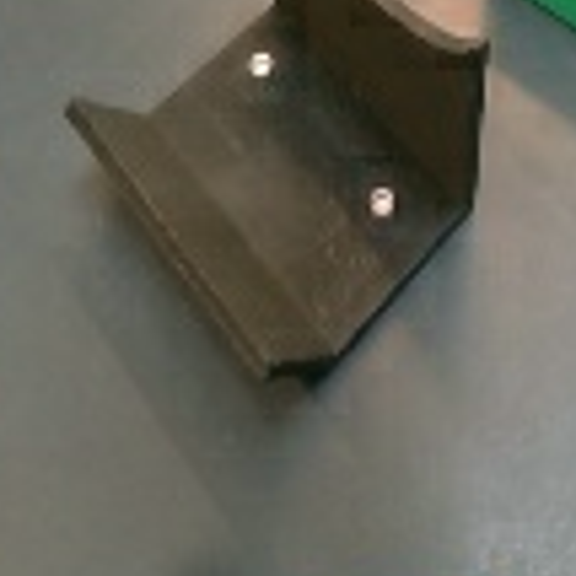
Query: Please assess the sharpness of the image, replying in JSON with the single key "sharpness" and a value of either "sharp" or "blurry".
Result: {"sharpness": "blurry"}
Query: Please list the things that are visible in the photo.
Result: A dark bracket-like part, a grey surface and a partly visible green item.
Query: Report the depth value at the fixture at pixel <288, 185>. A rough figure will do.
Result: 0.34 m
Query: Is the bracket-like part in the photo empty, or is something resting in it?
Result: The bracket-like part is empty.
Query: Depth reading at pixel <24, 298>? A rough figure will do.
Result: 0.35 m
